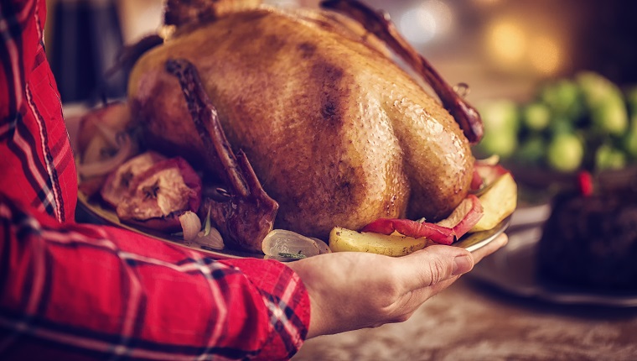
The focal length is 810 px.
the brussels sprout near (565,152) aperture needed (centimetres): 3
the brussels sprout near (565,152) distance from lens (centimetres): 77
